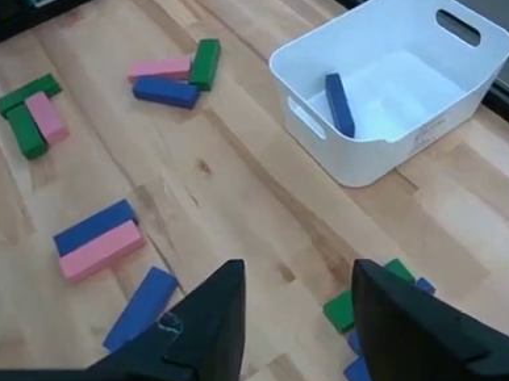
<question>Shifting the blue block located at column 119, row 213 which way, right or left in the camera view, would widen the horizontal gap between it and the green block located at column 204, row 67?</question>
<answer>left</answer>
<question>In image coordinates where x increases rightward, what sign, negative or positive, does the horizontal displacement from the green block located at column 204, row 67 to the pink block located at column 121, row 242 have?</question>
<answer>negative</answer>
<question>If objects were handed over in order from the top of the image to the bottom, which of the pink block located at column 121, row 242 or the green block located at column 204, row 67 would be handed over last?</question>
<answer>the pink block</answer>
<question>If you had to point to where the blue block located at column 119, row 213 is, would you point left or right of centre?</question>
<answer>left</answer>
